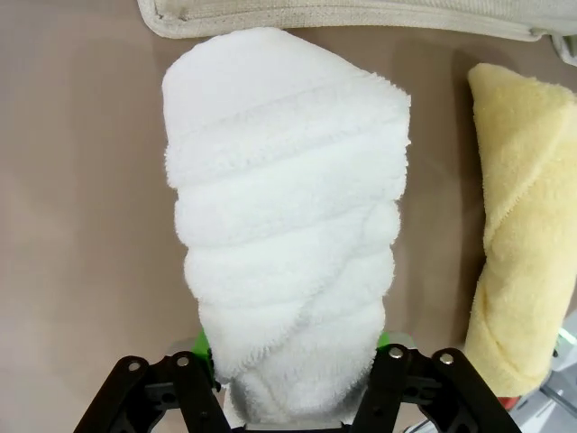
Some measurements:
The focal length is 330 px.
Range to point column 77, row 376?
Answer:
15.4 cm
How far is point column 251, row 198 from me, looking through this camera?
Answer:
8.5 cm
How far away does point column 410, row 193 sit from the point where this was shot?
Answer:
18.2 cm
